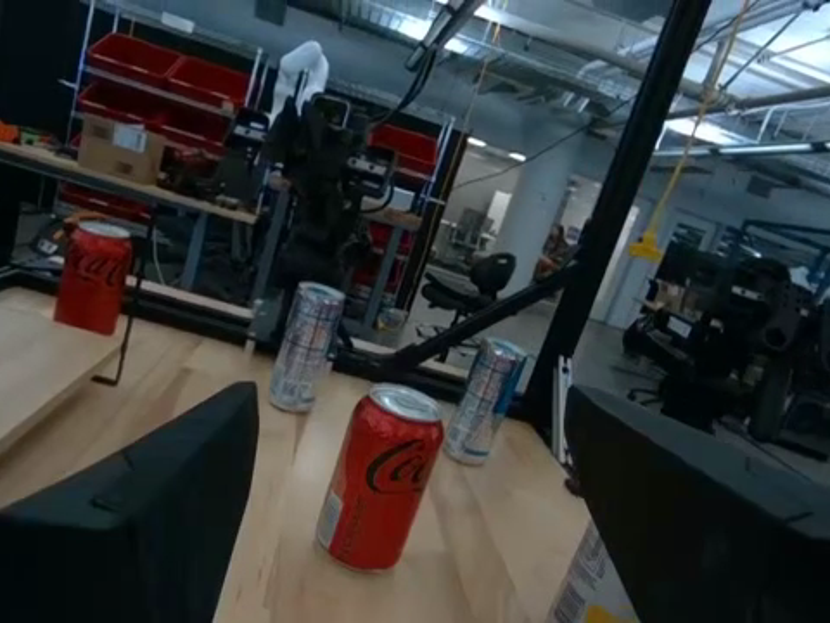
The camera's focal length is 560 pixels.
the red can at (x=377, y=480) camera range:
37.0 centimetres
the red can at (x=377, y=480) width (real):
6.0 centimetres
length estimate for the red can at (x=377, y=480):
13.0 centimetres
